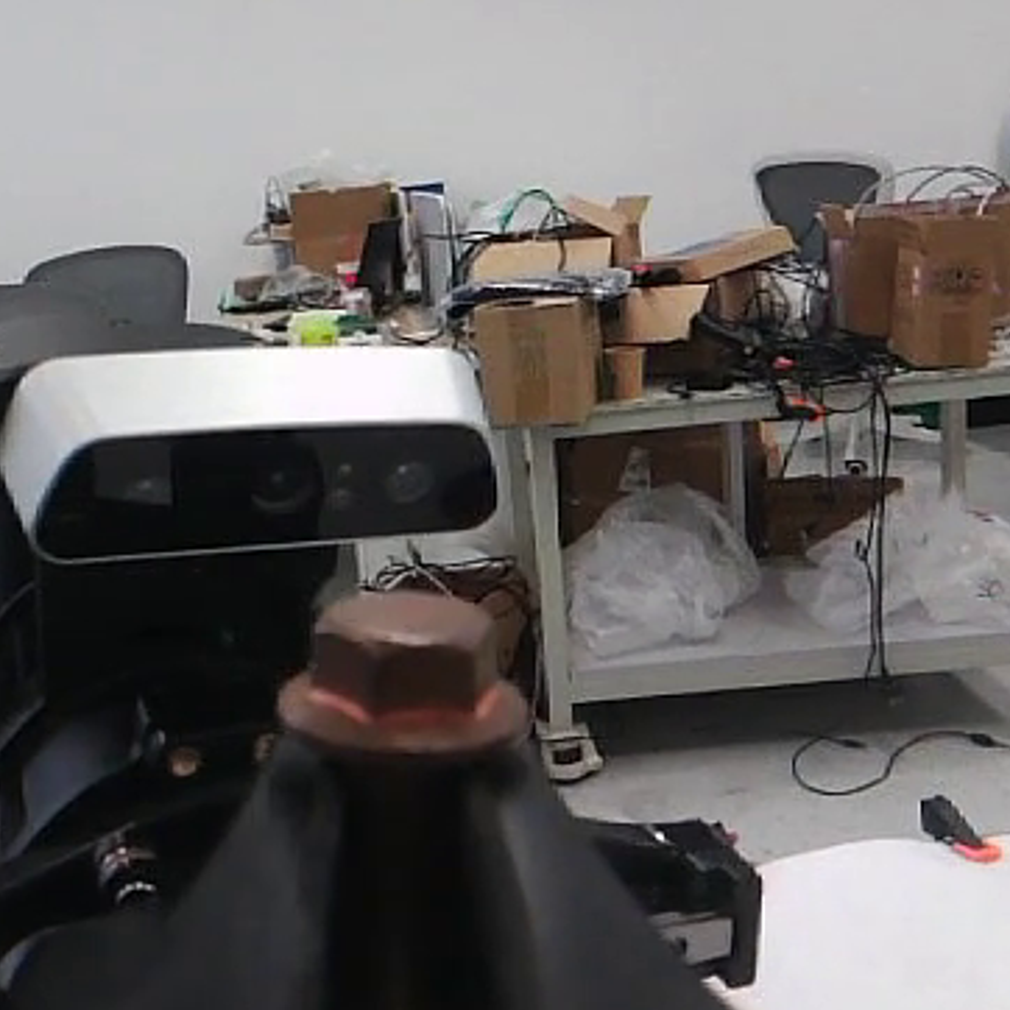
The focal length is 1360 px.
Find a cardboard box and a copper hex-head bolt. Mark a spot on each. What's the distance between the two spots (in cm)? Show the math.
Cardboard box: pixel (537, 344), depth ≈ 208.5 cm
Copper hex-head bolt: pixel (400, 684), depth ≈ 10.3 cm
Offset in the image plane ≈ 29.7 cm
Depth offset = 208.5 - 10.3 = 198.2 cm
Distance = sqrt(offset in the image plane^2 + depth offset^2) = sqrt(29.7^2 + 198.2^2) = 200.4 cm
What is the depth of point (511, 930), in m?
0.088
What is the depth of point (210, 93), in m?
3.478
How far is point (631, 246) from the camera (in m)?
2.631
